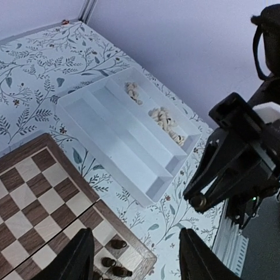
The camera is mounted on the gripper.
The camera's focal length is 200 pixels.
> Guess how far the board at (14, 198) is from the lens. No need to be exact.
Approx. 24 cm.
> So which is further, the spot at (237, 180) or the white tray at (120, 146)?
The white tray at (120, 146).
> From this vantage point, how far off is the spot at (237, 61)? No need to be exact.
Approx. 51 cm.
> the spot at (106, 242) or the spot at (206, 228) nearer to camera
The spot at (106, 242).
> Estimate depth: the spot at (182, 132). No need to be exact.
Approx. 52 cm.
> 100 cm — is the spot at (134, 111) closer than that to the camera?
Yes.
